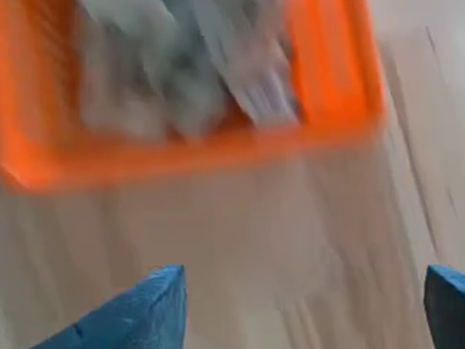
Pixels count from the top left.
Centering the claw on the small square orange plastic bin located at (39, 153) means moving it 8.2 cm left and 1.9 cm up.
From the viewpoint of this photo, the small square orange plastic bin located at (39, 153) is 14.5 cm away.
